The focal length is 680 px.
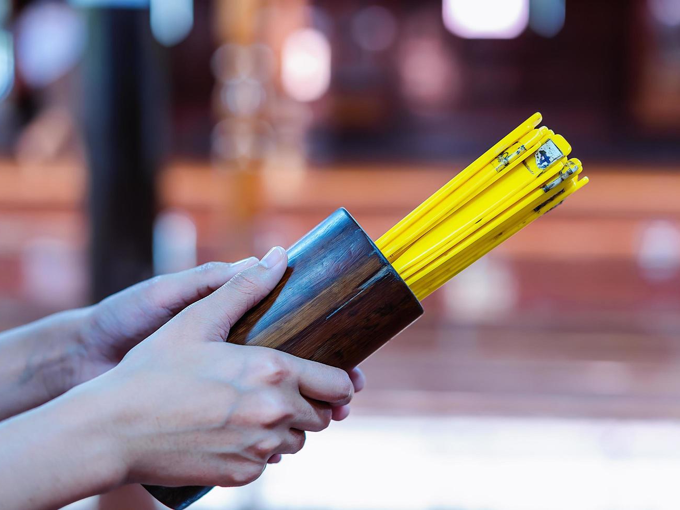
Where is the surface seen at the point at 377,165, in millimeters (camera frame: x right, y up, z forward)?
(376, 894, 6831)

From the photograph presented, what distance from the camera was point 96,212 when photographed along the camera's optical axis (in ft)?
6.14

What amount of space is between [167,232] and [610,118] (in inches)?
198

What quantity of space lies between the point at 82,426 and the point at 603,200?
202 inches

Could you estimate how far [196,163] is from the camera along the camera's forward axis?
7.01 m

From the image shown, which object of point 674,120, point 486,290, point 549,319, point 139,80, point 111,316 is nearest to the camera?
point 111,316

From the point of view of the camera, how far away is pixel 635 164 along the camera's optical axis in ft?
21.7

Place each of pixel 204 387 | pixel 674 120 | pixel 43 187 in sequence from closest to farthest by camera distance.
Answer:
1. pixel 204 387
2. pixel 43 187
3. pixel 674 120

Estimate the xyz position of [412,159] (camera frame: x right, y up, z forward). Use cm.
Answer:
(73, 96, 686)

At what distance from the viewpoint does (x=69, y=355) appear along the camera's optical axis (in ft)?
2.35

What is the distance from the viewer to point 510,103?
691 centimetres

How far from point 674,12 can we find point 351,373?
23.5ft

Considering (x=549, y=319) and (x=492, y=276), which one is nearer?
(x=549, y=319)

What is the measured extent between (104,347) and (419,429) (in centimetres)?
65

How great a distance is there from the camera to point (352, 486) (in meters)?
0.93

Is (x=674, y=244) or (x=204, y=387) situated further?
(x=674, y=244)

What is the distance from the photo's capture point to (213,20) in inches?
277

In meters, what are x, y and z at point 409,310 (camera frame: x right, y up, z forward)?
(0.06, -0.05, 0.56)

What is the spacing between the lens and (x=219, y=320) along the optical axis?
0.55 m

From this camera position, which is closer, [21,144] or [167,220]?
[167,220]

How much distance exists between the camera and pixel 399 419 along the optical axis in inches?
49.3

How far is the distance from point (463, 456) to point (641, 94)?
6531mm

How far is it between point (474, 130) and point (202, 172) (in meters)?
2.72
